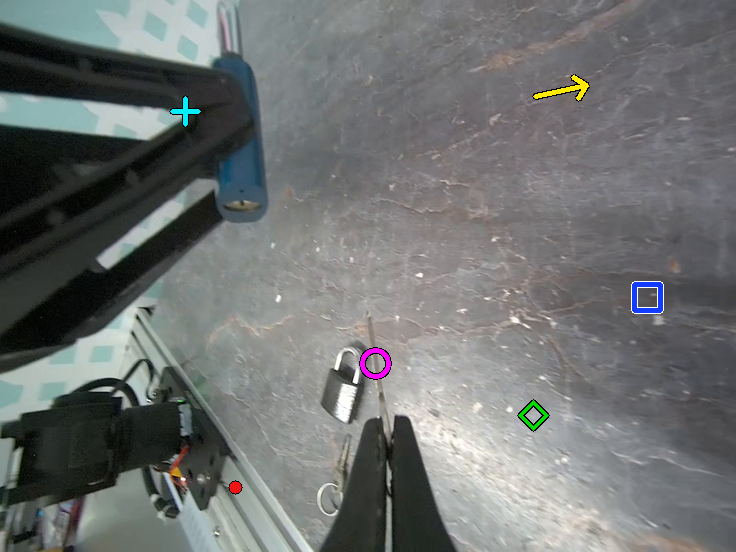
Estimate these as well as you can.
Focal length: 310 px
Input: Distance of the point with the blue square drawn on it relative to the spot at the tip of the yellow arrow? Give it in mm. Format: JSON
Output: {"answer_mm": 118}
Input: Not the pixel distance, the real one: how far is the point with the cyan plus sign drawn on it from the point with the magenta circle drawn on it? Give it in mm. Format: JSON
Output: {"answer_mm": 192}
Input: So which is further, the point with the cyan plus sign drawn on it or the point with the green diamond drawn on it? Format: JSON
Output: {"answer": "point with the green diamond drawn on it"}
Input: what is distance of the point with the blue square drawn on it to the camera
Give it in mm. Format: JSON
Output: {"answer_mm": 139}
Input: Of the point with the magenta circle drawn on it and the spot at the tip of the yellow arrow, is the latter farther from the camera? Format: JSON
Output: {"answer": false}
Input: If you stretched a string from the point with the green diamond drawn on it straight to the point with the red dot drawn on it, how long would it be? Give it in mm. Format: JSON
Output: {"answer_mm": 314}
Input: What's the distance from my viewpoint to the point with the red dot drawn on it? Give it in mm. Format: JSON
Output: {"answer_mm": 337}
